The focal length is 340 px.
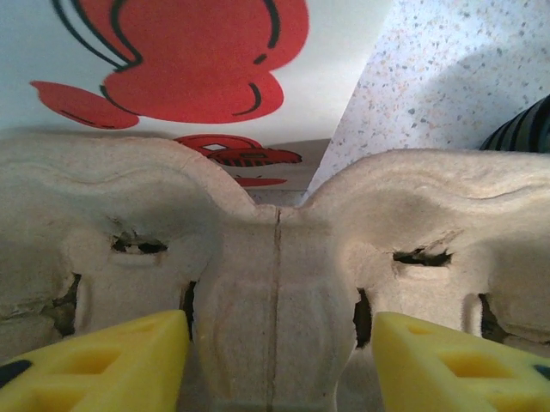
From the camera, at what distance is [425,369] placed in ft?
0.20

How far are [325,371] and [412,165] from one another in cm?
5.8

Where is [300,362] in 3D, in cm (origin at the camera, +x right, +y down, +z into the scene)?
(0.6, 4.0, 8.4)

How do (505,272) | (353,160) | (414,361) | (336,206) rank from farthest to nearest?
1. (353,160)
2. (505,272)
3. (336,206)
4. (414,361)

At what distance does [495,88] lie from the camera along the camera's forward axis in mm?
208

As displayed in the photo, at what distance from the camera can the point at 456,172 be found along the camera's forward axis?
0.09m

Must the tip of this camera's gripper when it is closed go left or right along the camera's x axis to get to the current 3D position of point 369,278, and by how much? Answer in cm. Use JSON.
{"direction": "right", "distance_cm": 3.4}

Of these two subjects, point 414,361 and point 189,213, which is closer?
point 414,361

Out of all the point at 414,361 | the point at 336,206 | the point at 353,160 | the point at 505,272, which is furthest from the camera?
the point at 353,160

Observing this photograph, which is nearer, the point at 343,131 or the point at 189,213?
the point at 189,213

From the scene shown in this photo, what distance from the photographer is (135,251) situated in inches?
5.02

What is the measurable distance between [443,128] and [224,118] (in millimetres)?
163

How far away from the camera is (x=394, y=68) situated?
0.21 metres

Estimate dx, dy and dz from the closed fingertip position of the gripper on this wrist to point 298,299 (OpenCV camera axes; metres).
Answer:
(0.005, -0.010, -0.008)

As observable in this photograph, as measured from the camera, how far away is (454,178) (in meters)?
0.09

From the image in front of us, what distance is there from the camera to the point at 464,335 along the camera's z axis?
2.90 inches

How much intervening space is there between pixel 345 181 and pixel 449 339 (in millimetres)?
44

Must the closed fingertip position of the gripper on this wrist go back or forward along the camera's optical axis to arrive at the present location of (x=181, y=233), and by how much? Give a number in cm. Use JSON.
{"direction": "forward", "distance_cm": 2.7}

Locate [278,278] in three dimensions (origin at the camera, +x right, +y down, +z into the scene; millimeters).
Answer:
(1, 19, 87)

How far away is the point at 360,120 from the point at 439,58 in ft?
0.22

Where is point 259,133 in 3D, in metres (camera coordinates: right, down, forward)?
(-0.005, -0.022, 0.104)

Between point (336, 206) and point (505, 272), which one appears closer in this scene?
point (336, 206)

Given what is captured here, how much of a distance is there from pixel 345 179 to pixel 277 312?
0.128ft

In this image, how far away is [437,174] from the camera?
90 millimetres

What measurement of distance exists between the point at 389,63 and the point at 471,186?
0.15 m

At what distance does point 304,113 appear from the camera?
90mm

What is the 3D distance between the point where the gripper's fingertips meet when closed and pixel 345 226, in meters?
0.04
